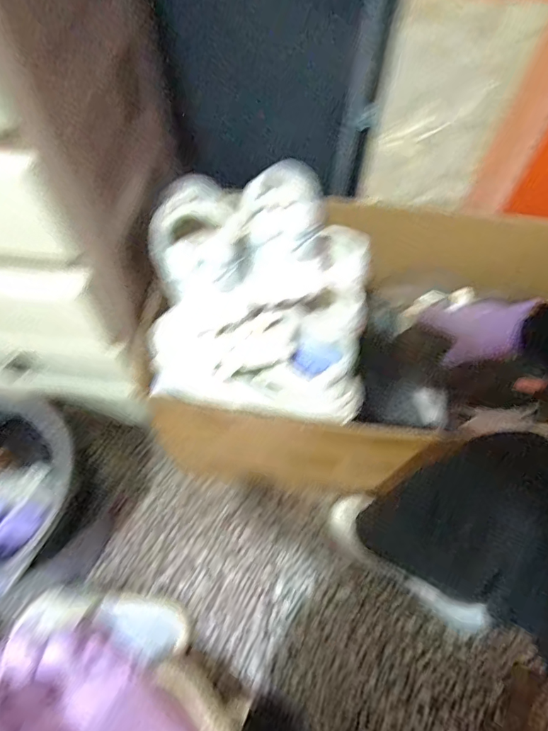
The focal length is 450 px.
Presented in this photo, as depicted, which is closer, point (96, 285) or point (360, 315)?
point (96, 285)

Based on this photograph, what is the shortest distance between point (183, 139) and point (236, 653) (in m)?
0.711

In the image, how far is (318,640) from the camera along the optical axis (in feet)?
2.129

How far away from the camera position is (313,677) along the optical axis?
0.618 m

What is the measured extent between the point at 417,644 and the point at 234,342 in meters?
0.531

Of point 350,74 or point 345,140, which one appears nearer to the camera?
point 350,74

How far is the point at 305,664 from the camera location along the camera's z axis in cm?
62.9

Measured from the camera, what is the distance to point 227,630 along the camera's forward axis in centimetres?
65.2

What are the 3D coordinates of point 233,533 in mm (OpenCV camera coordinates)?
(-66, 273, 729)

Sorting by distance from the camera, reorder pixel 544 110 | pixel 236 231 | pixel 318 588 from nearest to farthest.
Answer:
pixel 236 231 < pixel 544 110 < pixel 318 588

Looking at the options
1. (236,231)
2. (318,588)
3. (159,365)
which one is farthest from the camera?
(318,588)

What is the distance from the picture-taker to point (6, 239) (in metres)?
0.437

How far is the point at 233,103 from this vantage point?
0.590 metres

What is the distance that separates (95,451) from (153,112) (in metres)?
0.530

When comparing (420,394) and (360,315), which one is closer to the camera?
(360,315)

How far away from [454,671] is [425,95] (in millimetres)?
791

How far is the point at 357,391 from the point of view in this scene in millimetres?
530

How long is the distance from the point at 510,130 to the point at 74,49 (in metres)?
0.553

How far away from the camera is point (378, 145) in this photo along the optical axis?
62.7 cm

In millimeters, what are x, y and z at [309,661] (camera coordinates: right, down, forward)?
(51, 418, 632)

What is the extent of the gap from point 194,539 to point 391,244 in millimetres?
567

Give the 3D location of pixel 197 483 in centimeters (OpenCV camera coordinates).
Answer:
(-13.1, 20.0, 75.9)

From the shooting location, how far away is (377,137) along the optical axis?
2.031 feet
